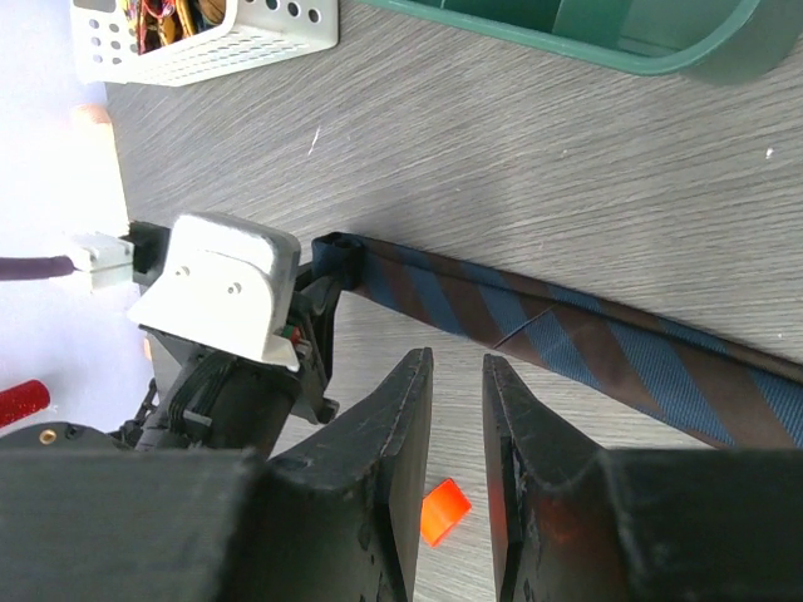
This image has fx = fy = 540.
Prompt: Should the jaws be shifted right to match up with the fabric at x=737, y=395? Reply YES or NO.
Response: YES

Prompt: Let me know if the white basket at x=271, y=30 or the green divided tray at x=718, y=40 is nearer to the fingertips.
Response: the green divided tray

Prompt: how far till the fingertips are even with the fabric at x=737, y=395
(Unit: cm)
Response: about 2.8 cm

